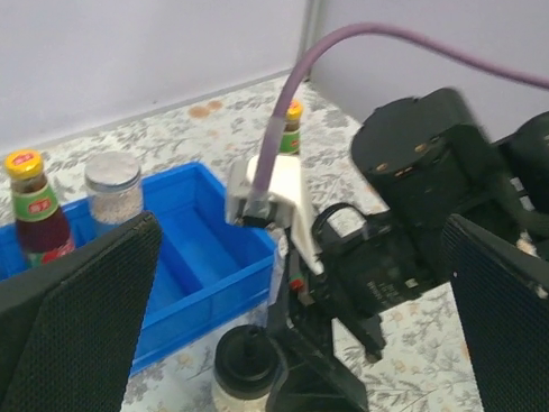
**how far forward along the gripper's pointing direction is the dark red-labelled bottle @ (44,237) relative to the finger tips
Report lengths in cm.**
17.7 cm

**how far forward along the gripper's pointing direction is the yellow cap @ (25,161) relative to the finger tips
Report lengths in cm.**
21.1 cm

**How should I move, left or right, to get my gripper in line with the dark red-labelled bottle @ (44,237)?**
left

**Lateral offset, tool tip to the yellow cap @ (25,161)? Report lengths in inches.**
left 10.6 in

